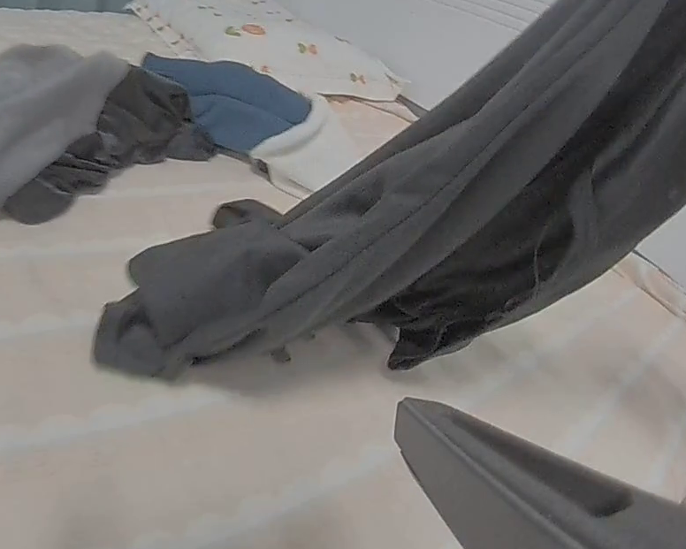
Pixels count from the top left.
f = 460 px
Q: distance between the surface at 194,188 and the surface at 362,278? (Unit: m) About 0.309 m
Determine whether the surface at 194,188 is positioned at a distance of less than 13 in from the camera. No
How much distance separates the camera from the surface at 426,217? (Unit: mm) About 186 mm
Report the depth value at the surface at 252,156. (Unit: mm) About 506 mm
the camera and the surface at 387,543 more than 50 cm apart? No
